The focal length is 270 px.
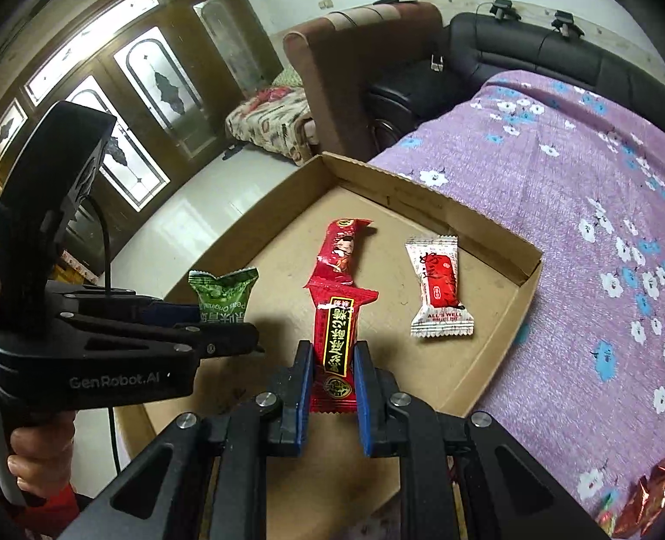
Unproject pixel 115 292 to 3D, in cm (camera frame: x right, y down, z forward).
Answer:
(-13.4, 1.3, 12.4)

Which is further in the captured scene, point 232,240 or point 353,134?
point 353,134

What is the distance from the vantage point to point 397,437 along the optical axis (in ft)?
0.21

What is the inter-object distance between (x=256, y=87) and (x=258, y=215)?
310.7 centimetres

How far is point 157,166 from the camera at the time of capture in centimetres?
221.8

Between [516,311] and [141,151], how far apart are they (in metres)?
3.07

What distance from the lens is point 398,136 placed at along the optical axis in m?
1.10

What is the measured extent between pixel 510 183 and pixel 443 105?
105.7 centimetres

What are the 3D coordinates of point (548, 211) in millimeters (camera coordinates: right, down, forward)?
(192, -54, 176)

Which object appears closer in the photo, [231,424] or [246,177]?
[231,424]

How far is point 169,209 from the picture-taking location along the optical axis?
2.25 m

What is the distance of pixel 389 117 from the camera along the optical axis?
105.5cm

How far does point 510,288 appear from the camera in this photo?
15.7cm

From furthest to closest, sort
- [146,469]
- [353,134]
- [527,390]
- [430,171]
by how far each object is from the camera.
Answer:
[353,134] → [430,171] → [527,390] → [146,469]

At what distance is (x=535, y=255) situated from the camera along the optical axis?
0.418 ft

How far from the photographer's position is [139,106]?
1730 mm

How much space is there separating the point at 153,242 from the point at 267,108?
5.006 ft

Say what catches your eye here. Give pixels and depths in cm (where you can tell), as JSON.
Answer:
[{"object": "white-and-red sweet", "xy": [439, 290], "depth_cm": 14.8}, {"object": "purple flowered cloth", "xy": [573, 195]}, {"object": "black label", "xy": [338, 337], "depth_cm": 11.5}, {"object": "long red wrapper", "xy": [342, 253], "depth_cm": 18.6}]
